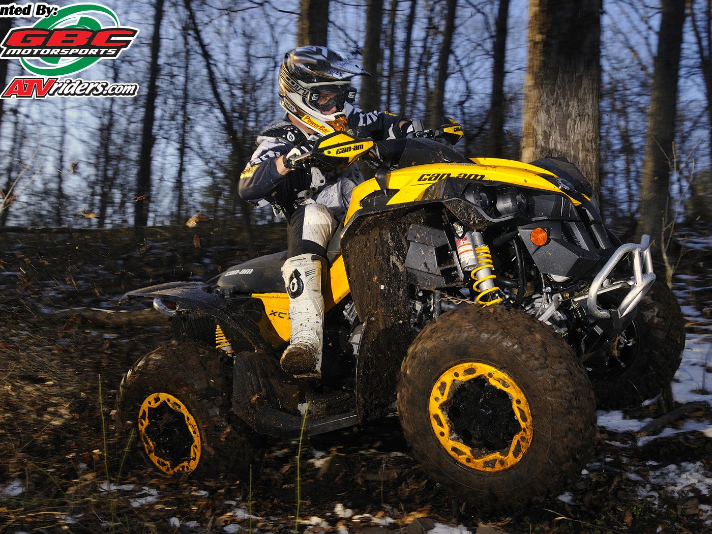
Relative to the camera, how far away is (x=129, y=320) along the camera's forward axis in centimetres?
741

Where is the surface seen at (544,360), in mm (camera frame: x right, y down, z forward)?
(799, 396, 2834)

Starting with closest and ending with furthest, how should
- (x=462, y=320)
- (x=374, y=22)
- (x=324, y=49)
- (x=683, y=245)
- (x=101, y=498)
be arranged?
(x=462, y=320)
(x=101, y=498)
(x=324, y=49)
(x=683, y=245)
(x=374, y=22)

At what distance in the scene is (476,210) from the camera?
3.19m

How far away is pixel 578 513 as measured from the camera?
323cm

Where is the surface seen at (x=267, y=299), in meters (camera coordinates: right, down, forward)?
(-0.58, 0.22, 4.48)

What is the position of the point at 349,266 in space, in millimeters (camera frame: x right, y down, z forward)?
(-37, -1, 3758)

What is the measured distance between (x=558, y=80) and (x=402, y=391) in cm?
298

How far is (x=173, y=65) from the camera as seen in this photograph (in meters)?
10.6

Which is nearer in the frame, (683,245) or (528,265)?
(528,265)

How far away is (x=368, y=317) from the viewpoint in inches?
142

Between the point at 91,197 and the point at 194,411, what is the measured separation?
7564mm

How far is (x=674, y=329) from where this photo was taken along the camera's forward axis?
158 inches

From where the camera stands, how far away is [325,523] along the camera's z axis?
3.40 metres

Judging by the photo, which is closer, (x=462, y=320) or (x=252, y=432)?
(x=462, y=320)

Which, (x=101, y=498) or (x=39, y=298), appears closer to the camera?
(x=101, y=498)

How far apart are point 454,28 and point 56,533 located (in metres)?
9.75

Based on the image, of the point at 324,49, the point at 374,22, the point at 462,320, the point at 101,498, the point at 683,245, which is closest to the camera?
the point at 462,320

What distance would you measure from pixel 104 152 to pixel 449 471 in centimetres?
925

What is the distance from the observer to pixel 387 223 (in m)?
3.64

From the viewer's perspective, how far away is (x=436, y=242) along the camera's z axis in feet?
11.4

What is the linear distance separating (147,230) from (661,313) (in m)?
8.49

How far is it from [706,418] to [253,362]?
292cm
